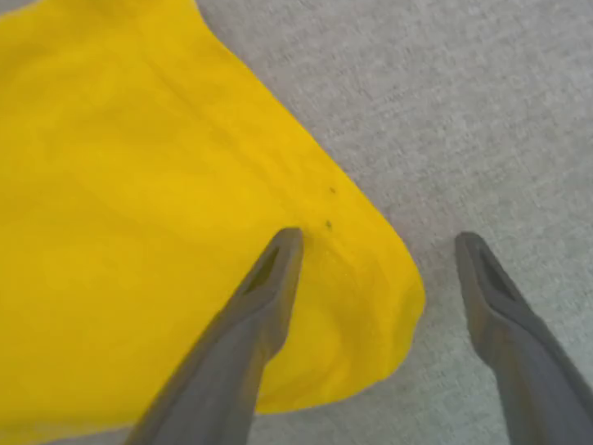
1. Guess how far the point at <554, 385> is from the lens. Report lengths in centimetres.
The camera is 6.1 cm from the point at <554, 385>.
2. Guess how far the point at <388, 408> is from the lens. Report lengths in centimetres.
The camera is 11.5 cm from the point at <388, 408>.
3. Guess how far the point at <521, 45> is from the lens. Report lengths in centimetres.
The camera is 9.8 cm from the point at <521, 45>.
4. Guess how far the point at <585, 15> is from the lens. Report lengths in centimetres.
The camera is 9.5 cm from the point at <585, 15>.
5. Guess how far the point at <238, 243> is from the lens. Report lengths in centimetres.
The camera is 11.4 cm from the point at <238, 243>.
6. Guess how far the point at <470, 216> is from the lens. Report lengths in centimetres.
The camera is 10.2 cm from the point at <470, 216>.
